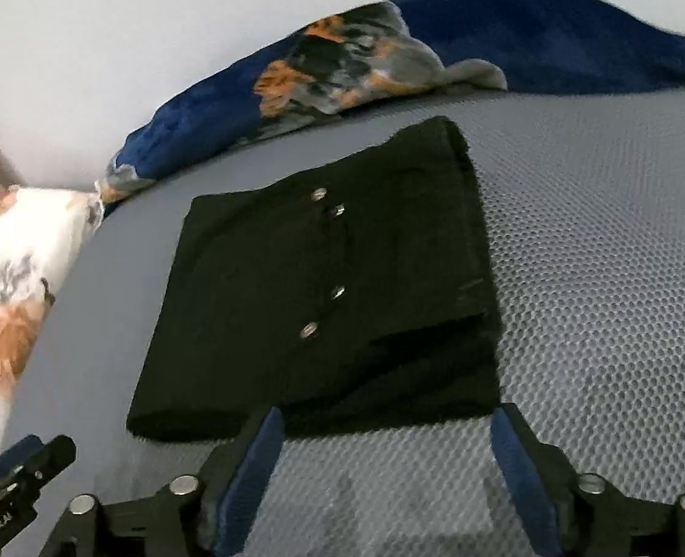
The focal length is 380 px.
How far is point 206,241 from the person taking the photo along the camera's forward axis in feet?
1.01

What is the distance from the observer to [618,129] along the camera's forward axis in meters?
0.26

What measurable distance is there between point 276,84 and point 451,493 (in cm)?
43.6

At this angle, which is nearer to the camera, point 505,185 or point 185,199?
point 505,185

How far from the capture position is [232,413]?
7.74 inches

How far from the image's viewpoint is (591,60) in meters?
0.28

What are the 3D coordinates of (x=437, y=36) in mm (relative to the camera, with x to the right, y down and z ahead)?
(87, -249, 322)

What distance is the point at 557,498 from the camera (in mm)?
60

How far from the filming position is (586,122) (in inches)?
11.02

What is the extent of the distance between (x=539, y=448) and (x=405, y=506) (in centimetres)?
10.8

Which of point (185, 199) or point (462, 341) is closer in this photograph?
point (462, 341)

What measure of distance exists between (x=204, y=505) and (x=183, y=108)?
519mm

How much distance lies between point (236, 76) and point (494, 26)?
0.30 metres

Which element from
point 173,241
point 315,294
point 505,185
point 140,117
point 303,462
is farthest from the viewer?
point 140,117

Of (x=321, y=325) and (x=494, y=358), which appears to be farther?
(x=321, y=325)

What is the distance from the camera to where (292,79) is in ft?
1.30

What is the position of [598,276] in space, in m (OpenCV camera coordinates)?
(0.151, -0.004, 0.189)

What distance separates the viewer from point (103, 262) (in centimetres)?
47.8

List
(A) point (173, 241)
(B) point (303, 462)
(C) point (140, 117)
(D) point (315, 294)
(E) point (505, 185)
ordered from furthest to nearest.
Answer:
(C) point (140, 117) > (A) point (173, 241) > (E) point (505, 185) > (D) point (315, 294) > (B) point (303, 462)

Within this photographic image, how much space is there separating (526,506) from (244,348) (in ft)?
0.60

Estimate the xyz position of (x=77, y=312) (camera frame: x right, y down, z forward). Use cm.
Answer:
(-36.6, 3.6, 42.9)

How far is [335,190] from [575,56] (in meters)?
0.29

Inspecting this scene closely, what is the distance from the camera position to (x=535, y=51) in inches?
11.68
